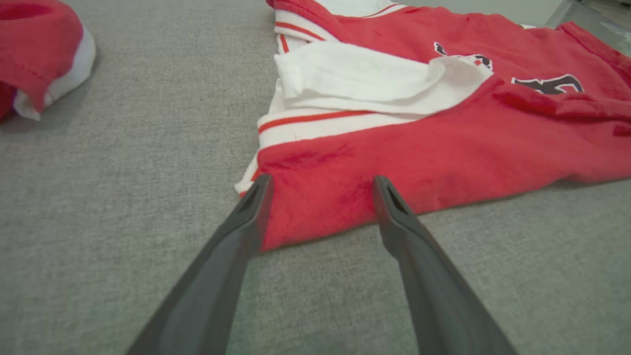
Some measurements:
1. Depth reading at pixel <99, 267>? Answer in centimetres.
8.5
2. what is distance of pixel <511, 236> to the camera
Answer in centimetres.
11.7
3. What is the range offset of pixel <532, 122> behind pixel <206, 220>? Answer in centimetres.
5.8
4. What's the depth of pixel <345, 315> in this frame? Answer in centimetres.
8.9
